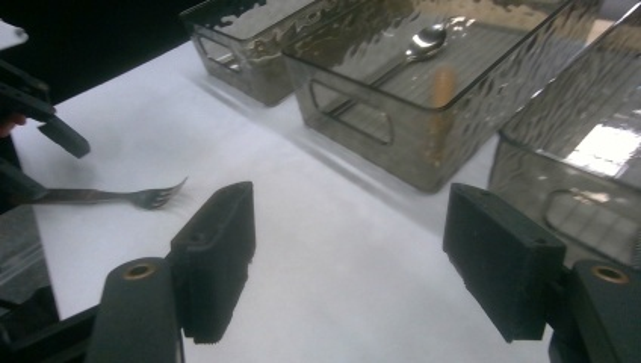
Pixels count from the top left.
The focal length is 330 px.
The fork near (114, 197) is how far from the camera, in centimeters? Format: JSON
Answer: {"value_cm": 30.3}
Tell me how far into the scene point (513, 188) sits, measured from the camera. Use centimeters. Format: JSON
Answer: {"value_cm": 17.6}
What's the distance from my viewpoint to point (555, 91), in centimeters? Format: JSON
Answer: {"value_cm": 19.1}
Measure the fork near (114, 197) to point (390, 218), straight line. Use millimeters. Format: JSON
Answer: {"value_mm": 252}
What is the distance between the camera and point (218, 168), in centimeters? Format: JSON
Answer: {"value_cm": 30.5}
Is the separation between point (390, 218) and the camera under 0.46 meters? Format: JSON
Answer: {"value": true}
